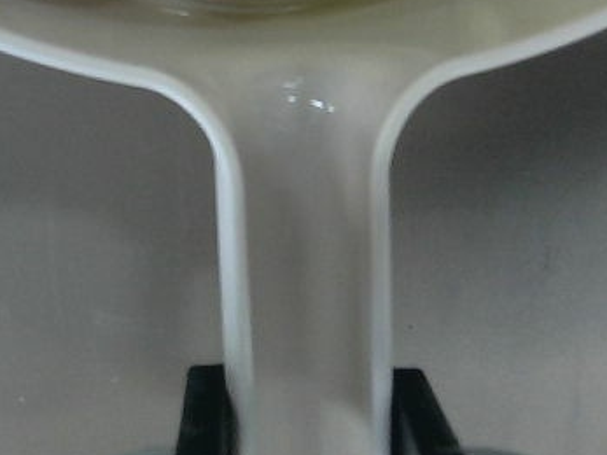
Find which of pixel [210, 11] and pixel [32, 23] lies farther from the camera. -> pixel [210, 11]
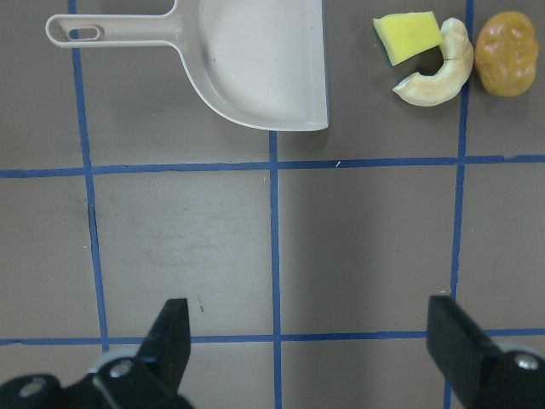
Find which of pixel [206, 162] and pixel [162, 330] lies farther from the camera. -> pixel [206, 162]
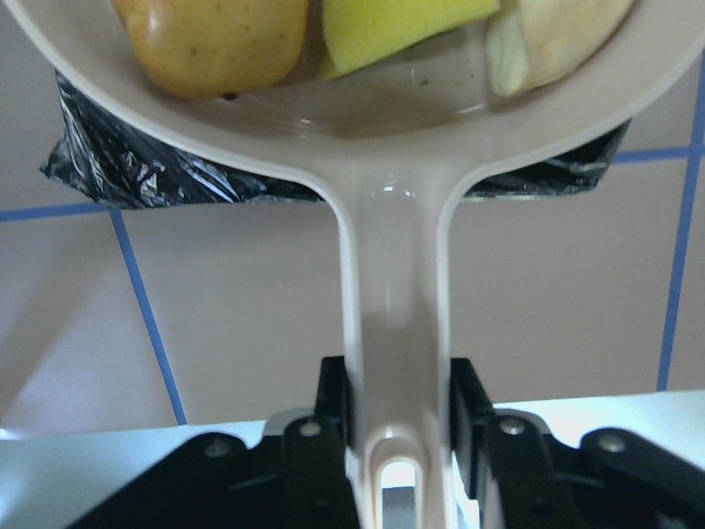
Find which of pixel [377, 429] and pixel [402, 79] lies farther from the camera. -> pixel [402, 79]
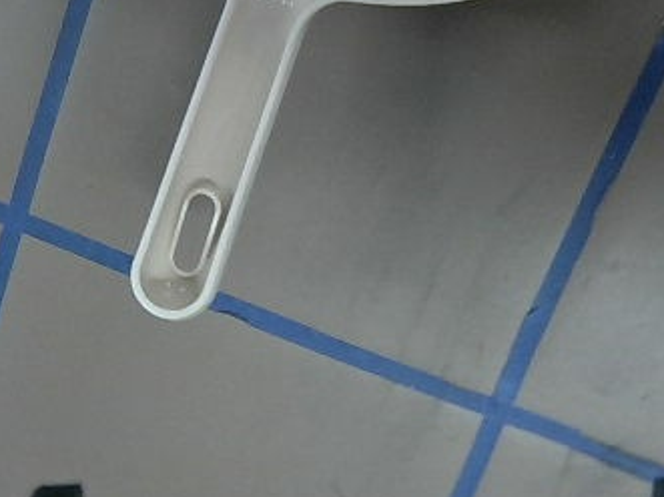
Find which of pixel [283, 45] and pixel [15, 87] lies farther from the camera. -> pixel [15, 87]
